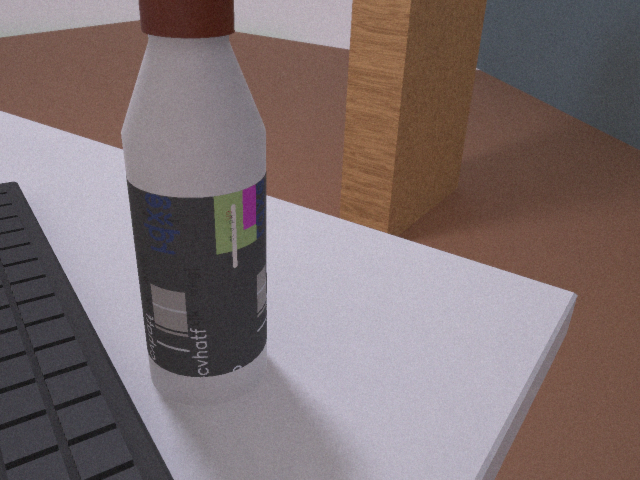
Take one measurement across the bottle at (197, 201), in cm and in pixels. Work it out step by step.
Actual size ≈ 4.7 cm
Edge pixels: (129, 203), (265, 201)
Apparent size = √((265 − 129)² + (203 − 201)²) = 136 px
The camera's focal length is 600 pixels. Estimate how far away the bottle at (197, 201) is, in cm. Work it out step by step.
Distance from the camera = focal length × actual size ÷ apparent size = 600 × 4.7 ÷ 136 = 20.7 cm
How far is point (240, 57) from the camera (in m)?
4.353
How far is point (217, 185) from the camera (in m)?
0.197
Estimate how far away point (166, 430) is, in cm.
22.7
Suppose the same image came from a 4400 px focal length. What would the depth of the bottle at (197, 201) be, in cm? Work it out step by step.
Distance from the camera = focal length × actual size ÷ apparent size = 4400 × 4.7 ÷ 136 = 152.1 cm
